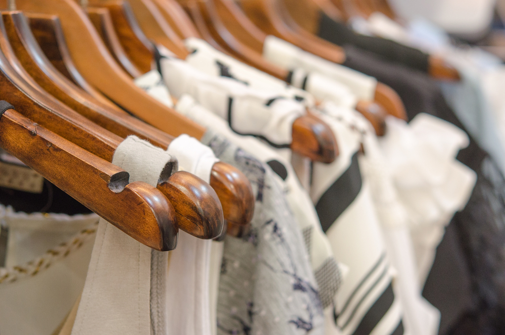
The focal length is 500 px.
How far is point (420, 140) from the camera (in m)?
0.49
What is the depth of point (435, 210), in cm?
49.0
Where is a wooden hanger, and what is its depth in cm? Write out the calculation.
Pixel: (120, 119)
Edges: (3, 18), (252, 210)
Size in pixels = √((252 - 3)² + (210 - 18)²) = 314 px
Actual size ≈ 18.5 cm
Distance from the camera = focal length · actual size / size in pixels = 500 · 18.5 / 314 = 29.5 cm
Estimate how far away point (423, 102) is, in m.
0.51
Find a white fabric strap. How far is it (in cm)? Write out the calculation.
Pixel: (317, 65)
Edges: (264, 44), (374, 89)
Size in pixels = √((374 - 264)² + (89 - 44)²) = 119 px
Actual size ≈ 12.0 cm
Distance from the camera = focal length · actual size / size in pixels = 500 · 12.0 / 119 = 50.4 cm
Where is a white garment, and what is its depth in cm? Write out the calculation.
Pixel: (427, 180)
Edges: (421, 113), (423, 284)
Size in pixels = √((423 - 421)² + (284 - 113)²) = 171 px
Actual size ≈ 16.9 cm
Distance from the camera = focal length · actual size / size in pixels = 500 · 16.9 / 171 = 49.4 cm
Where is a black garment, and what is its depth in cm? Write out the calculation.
Pixel: (372, 44)
Edges: (319, 26), (427, 64)
Size in pixels = √((427 - 319)² + (64 - 26)²) = 114 px
Actual size ≈ 13.4 cm
Distance from the camera = focal length · actual size / size in pixels = 500 · 13.4 / 114 = 58.8 cm
